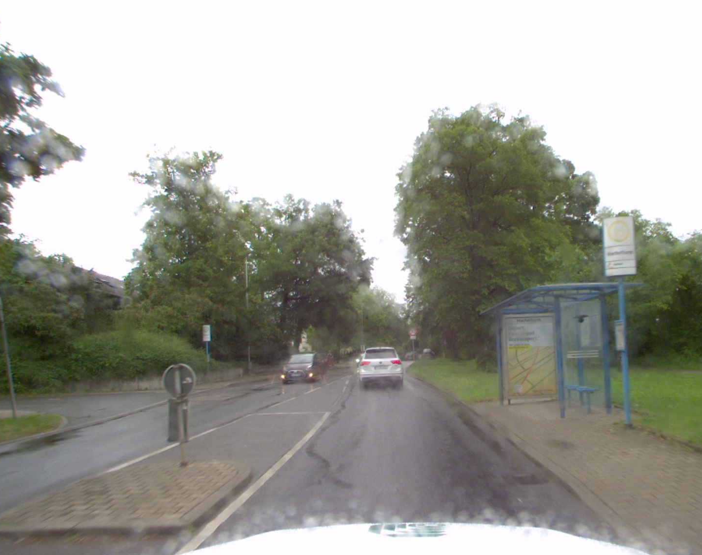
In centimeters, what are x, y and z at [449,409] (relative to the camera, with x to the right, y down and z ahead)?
(240, 315, 1094)

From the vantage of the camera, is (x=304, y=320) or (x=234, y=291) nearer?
(x=234, y=291)

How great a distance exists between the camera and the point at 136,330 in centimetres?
2573

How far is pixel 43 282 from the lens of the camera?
22.5 m

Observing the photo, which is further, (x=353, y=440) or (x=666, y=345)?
(x=666, y=345)

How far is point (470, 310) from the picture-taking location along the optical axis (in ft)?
76.1

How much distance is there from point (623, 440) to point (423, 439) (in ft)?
9.72

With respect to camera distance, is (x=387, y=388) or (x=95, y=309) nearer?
(x=387, y=388)

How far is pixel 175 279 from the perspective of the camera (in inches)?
1225

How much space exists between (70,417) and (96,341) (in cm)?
1052

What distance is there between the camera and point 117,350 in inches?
893

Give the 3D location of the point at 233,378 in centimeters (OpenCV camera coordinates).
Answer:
(-756, 664, 3161)

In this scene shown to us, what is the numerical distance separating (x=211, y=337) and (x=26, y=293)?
355 inches

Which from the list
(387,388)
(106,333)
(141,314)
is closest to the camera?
(387,388)

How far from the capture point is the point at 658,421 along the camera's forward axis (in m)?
6.41

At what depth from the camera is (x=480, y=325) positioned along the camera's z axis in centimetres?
2299

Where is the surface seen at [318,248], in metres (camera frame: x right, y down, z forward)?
(-2.55, -2.27, 42.42)

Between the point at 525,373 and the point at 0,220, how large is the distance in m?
11.2

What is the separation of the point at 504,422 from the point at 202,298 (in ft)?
82.9

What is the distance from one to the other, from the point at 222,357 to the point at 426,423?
26.1 m

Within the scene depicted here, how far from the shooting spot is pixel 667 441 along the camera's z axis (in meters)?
5.65

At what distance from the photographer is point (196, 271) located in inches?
1270

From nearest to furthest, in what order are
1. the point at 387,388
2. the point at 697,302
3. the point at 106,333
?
the point at 387,388
the point at 106,333
the point at 697,302
